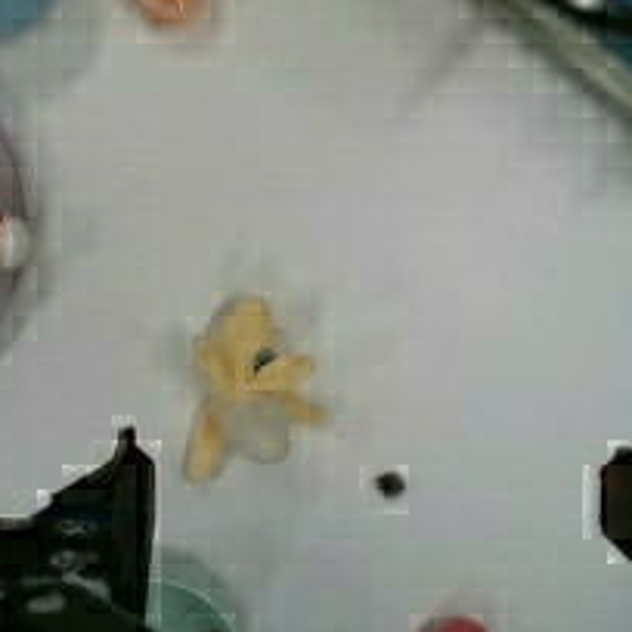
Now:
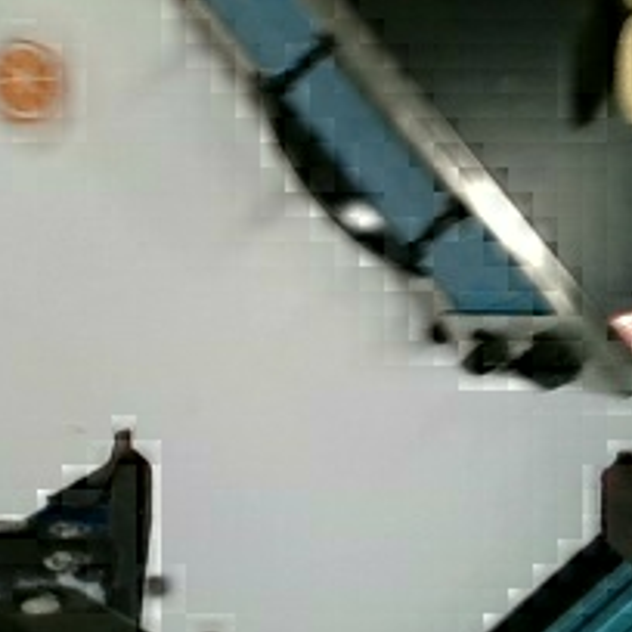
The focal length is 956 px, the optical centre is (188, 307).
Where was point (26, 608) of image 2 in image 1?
on the gripper
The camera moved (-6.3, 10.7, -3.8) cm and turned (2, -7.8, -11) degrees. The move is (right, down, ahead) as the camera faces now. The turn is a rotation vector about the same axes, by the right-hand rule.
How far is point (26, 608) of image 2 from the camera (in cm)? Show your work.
Match in image 1: it moves with the camera, so can't triangulate
Estimated depth ≈ 10.2 cm
